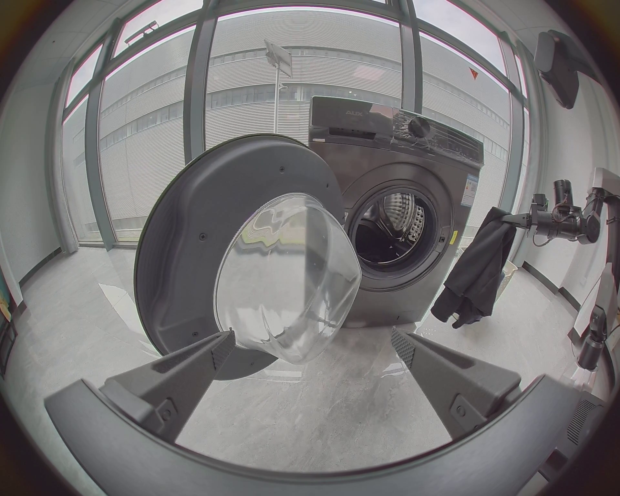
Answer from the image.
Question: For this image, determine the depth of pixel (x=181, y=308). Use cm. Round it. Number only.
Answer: 14

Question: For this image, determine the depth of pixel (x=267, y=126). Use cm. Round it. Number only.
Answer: 99

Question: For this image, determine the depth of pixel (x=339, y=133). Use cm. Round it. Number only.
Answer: 37

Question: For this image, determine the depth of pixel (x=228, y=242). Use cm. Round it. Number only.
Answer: 18

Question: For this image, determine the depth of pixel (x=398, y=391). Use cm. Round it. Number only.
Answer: 44

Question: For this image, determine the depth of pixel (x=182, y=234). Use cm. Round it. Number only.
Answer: 13

